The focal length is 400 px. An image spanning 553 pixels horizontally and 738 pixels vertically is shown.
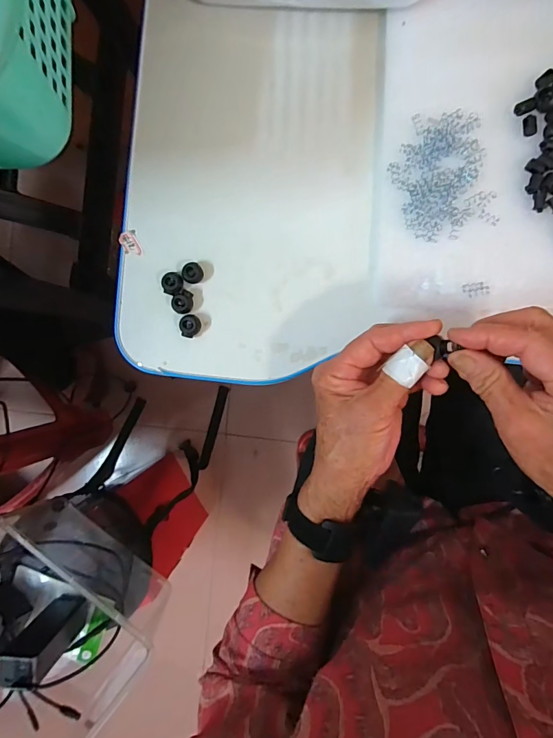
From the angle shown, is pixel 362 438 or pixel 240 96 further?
pixel 240 96

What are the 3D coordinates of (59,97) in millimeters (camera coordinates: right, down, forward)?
(-120, -151, 221)

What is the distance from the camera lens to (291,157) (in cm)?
33.3

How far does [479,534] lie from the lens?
0.364 metres

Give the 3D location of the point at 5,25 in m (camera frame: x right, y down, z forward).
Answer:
(-0.105, -0.133, 0.154)

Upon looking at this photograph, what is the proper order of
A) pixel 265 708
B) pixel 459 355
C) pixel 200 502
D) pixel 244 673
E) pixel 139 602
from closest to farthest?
1. pixel 459 355
2. pixel 265 708
3. pixel 244 673
4. pixel 139 602
5. pixel 200 502

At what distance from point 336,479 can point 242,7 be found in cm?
39.0

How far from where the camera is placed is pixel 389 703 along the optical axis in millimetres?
245

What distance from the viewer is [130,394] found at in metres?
1.027

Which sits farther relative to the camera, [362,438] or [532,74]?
[532,74]

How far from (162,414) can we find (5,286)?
0.435 meters

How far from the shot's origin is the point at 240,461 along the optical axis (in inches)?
40.63

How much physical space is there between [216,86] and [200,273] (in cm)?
16.3

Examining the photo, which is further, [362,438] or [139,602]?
[139,602]

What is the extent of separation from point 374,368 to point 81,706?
0.750 metres

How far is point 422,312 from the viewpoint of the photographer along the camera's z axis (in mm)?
327

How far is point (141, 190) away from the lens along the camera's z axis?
343 millimetres

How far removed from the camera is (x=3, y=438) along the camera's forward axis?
0.743 meters

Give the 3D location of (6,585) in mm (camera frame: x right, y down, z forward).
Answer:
(-470, 376, 733)

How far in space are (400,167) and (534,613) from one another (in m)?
0.346

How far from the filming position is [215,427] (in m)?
1.024

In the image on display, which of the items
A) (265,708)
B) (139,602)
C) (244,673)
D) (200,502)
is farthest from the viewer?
(200,502)

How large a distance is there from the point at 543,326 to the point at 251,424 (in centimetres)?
83.2
